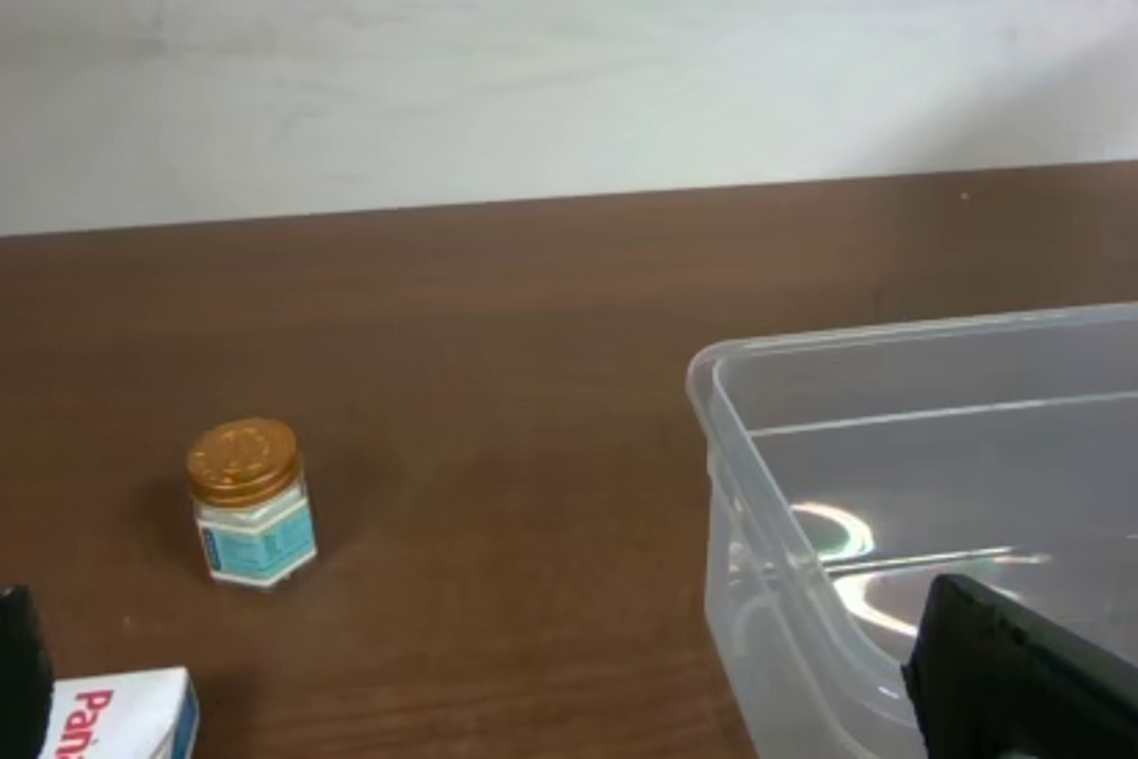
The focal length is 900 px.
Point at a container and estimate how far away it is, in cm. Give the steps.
Location: (244, 462)
Edges: (237, 421), (265, 587)
Size in the image = √((265 - 237)² + (587 - 421)²) = 168 px
True size ≈ 6.0 cm
Depth = focal length × true size / size in the image = 900 × 6.0 / 168 = 32.1 cm
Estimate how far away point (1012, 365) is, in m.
0.285
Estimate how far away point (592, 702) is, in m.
0.280
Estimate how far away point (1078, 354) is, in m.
0.286
